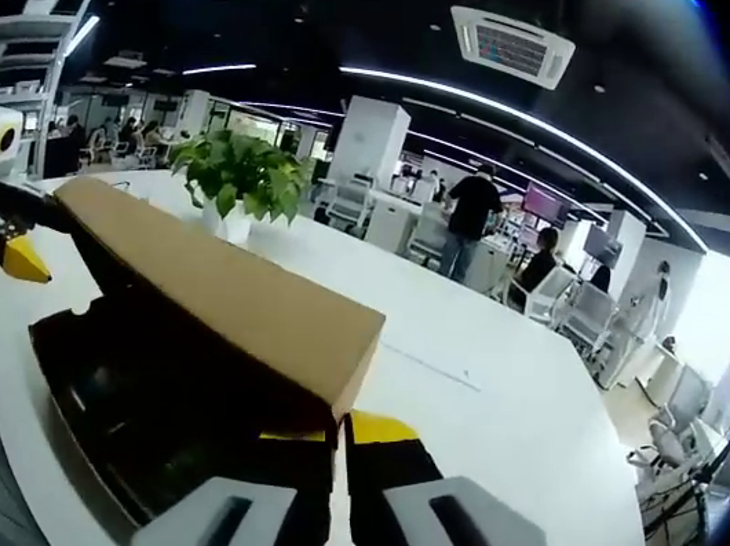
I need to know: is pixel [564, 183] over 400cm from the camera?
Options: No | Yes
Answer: Yes
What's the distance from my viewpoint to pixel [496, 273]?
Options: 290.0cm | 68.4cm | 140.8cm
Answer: 290.0cm
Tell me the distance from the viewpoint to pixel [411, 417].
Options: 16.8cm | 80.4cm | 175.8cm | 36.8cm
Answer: 36.8cm
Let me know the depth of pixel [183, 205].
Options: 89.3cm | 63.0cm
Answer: 89.3cm
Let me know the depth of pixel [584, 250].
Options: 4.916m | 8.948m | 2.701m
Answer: 2.701m
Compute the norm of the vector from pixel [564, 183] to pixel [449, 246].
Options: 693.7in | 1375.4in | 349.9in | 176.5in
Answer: 176.5in
